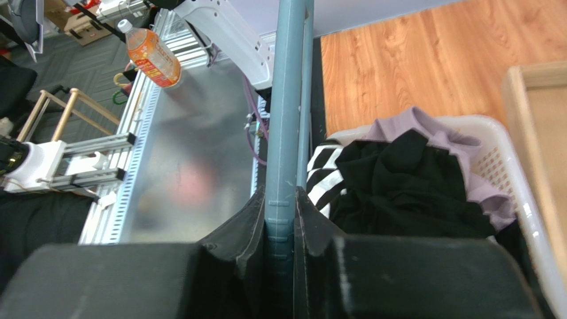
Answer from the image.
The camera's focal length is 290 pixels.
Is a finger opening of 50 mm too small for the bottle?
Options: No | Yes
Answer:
Yes
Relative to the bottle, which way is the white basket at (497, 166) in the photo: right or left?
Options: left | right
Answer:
right
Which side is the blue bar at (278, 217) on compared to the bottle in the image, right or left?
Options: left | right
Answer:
right
